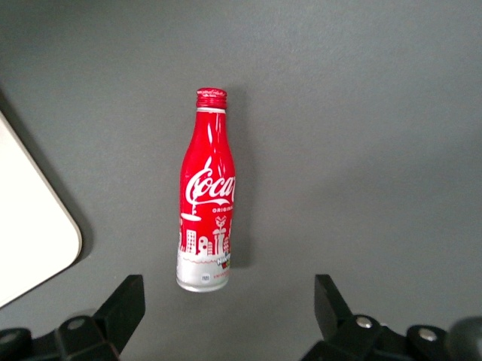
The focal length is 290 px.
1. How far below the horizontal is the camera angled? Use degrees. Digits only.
81
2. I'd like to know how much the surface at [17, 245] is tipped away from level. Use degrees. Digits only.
1
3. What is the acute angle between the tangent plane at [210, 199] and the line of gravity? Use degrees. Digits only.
71
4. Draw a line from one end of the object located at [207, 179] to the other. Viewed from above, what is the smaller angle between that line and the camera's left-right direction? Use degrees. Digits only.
86
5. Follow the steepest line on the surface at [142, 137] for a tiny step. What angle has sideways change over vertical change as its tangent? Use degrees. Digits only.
90
